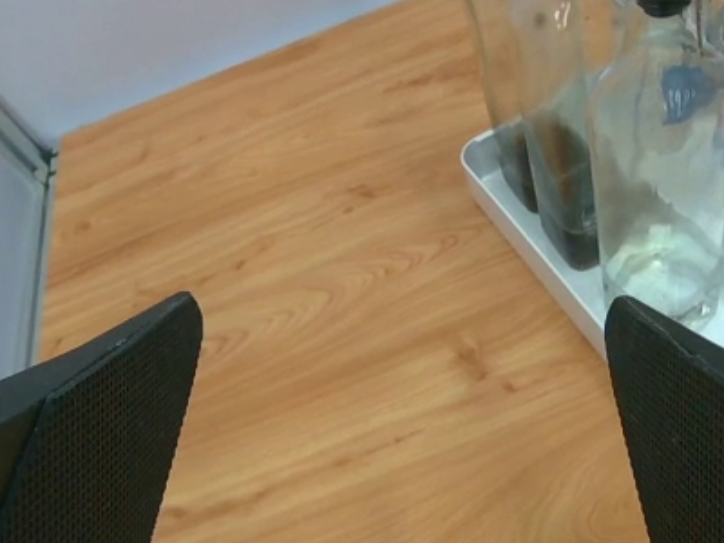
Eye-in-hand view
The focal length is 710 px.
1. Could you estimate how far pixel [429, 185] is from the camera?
Around 21.8 in
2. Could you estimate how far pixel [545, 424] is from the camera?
Around 16.5 in
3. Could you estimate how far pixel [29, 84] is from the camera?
Around 28.7 in
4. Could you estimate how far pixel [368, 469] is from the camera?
Around 17.4 in
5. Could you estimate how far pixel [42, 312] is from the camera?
Around 24.0 in
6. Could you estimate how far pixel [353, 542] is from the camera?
Around 16.5 in
